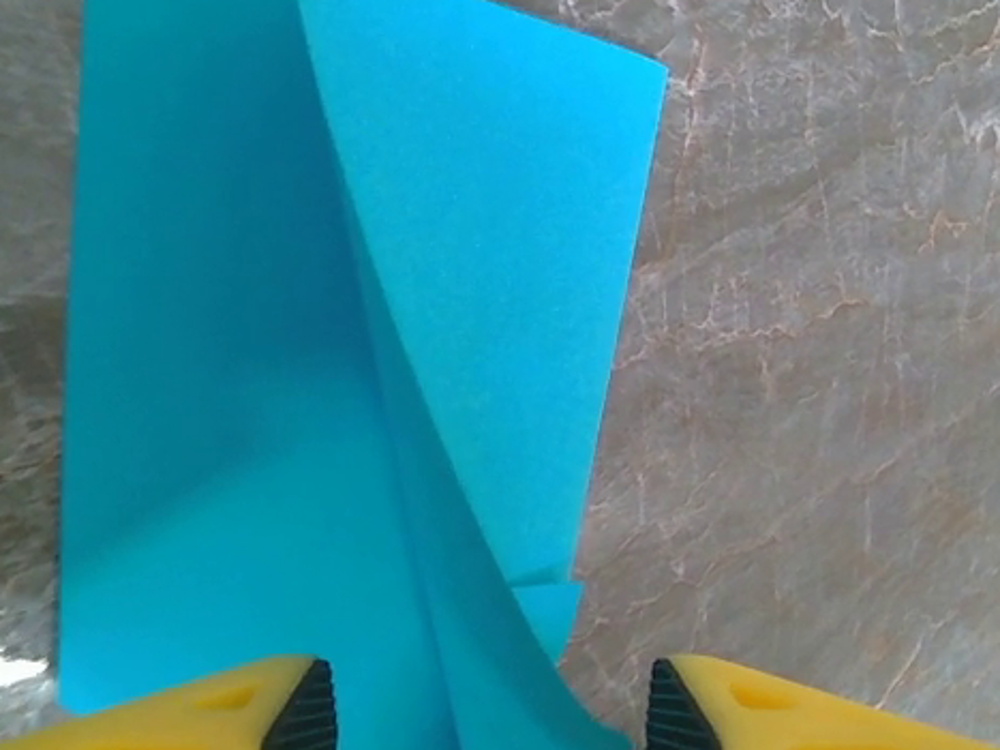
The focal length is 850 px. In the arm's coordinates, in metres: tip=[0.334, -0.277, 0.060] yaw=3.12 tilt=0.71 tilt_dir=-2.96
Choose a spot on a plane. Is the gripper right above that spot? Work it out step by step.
Plane: at (470, 208)
Where the gripper would land: (301, 544)
Error right in the image ≈ 0.033 m
Error up in the image ≈ 0.047 m
Image right, in the arm's axes = (cos(yaw), sin(yaw)) = (cos(3.12), sin(3.12)) = (-1.000, 0.022)
Image up, in the arm's axes = (-sin(yaw), cos(yaw)) = (-0.022, -1.000)
Move = error right × image right + error up × image up = 0.033 × (-1.000, 0.022) + 0.047 × (-0.022, -1.000) = (-0.034, -0.046) m
New position = tip + move = (0.334, -0.277) + (-0.034, -0.046) = (0.300, -0.323) m
Length of the move = √((-0.034)² + (-0.046)²) = 0.057 m
Lined up (within 0.02 m)? 0.057 ≥ 0.02, so no
